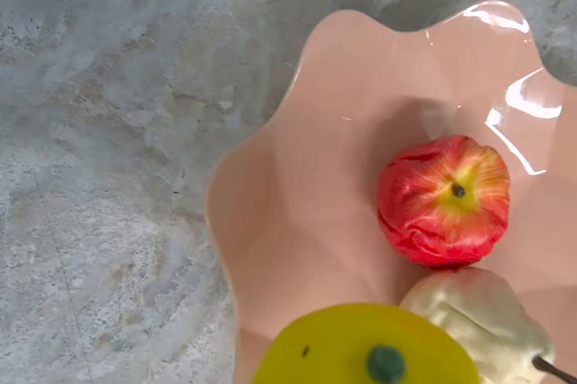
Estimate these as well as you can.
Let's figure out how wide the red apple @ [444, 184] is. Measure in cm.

6.5 cm or so.

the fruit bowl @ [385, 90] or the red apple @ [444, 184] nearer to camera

The red apple, by the look of it.

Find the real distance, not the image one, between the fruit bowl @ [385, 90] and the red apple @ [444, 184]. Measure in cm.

Somewhere around 6.9 cm.

